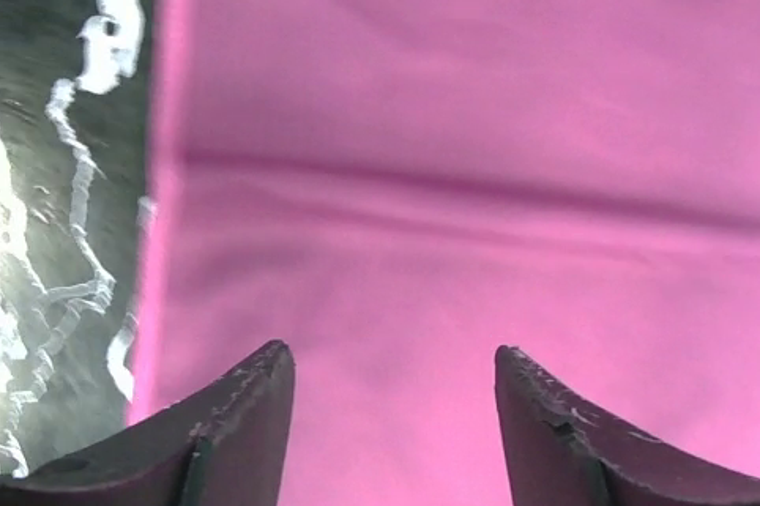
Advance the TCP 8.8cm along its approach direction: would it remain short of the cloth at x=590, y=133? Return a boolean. true
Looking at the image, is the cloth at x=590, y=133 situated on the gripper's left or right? right
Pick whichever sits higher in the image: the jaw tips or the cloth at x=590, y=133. the cloth at x=590, y=133
